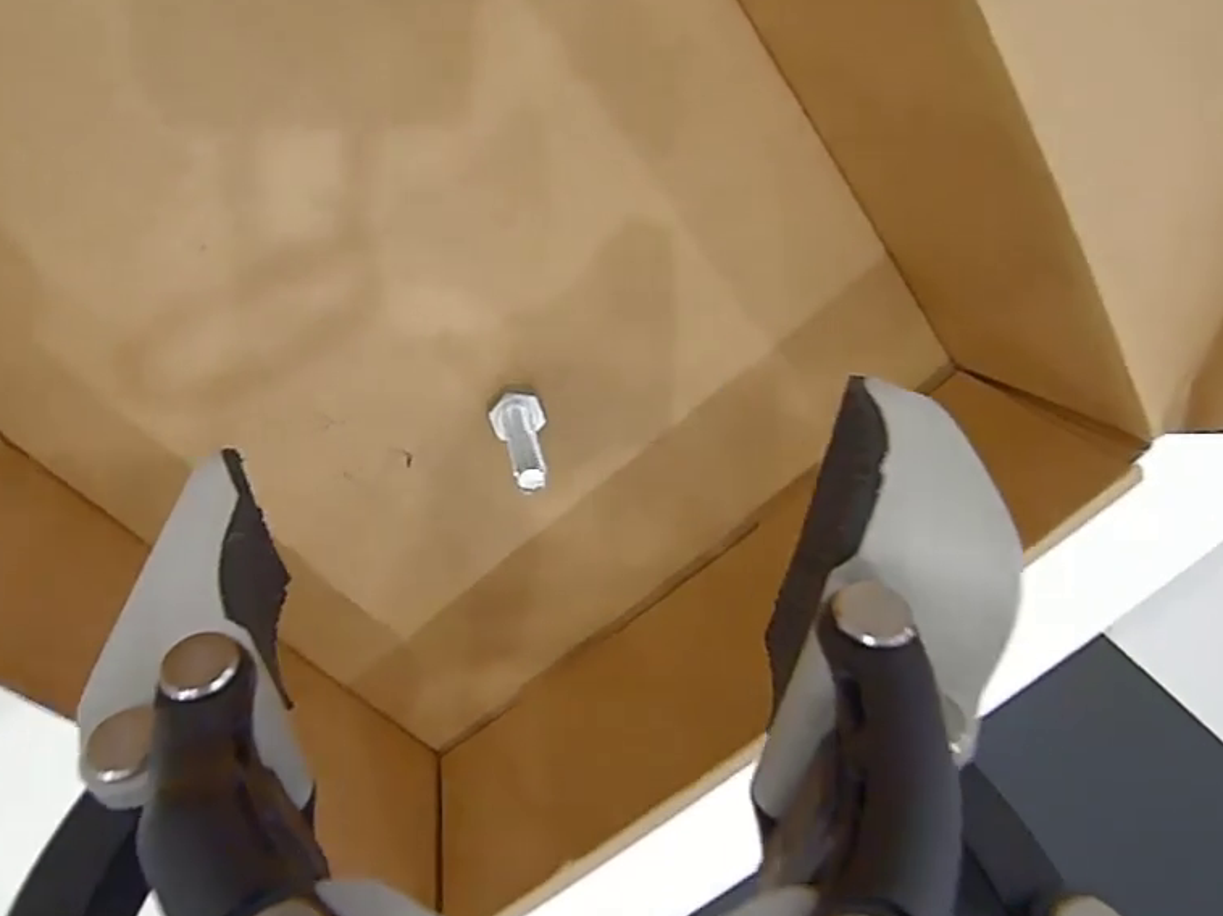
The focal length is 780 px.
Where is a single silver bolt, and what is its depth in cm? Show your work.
Location: (521, 439)
Endpoints: (505, 390), (547, 486)
Span in pixels = sqrt((547 - 505)**2 + (486 - 390)**2) = 105 px
True span ~ 2.8 cm
Depth = focal length * true span / span in pixels = 780 * 2.8 / 105 = 20.8 cm
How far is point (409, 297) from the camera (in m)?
0.191
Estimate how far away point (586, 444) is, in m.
0.214
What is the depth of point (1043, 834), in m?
0.756
